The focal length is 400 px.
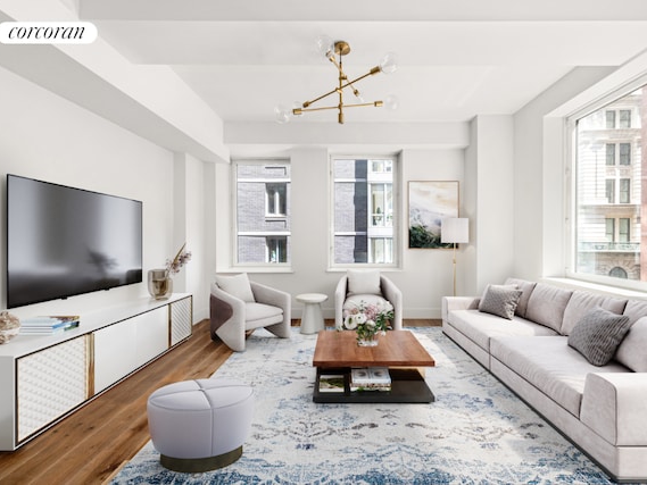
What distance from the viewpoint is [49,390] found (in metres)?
2.62

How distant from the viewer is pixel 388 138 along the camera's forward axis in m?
5.80

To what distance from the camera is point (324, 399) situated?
9.75 feet

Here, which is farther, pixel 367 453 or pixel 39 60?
pixel 39 60

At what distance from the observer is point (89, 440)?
2.52 m

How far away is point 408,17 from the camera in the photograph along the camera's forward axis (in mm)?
2585

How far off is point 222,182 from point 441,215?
11.4ft

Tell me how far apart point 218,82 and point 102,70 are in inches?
62.9

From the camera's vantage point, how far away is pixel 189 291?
222 inches

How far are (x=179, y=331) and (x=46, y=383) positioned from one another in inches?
80.2

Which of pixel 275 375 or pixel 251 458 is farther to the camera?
pixel 275 375

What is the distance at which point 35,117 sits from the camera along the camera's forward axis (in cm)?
314

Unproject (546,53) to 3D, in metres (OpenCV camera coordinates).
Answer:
(1.69, -1.43, 2.98)

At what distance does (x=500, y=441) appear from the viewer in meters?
2.38

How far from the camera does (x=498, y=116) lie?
212 inches

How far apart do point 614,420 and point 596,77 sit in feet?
10.2

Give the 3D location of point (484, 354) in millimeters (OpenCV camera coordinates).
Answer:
(1466, 1020, 3588)

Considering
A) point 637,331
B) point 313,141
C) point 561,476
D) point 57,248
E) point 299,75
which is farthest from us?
point 313,141

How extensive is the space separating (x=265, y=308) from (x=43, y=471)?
2.83m

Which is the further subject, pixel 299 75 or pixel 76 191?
pixel 299 75

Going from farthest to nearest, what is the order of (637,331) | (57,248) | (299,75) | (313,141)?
(313,141)
(299,75)
(57,248)
(637,331)

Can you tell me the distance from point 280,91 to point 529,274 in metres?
3.74

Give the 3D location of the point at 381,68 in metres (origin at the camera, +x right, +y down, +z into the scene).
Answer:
(0.39, -1.17, 2.70)
